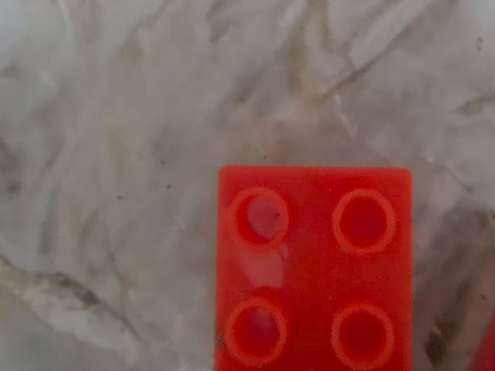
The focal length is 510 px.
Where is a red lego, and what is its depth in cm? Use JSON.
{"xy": [314, 242], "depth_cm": 7.8}
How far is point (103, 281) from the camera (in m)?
0.11
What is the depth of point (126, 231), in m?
0.11
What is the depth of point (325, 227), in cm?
7.8
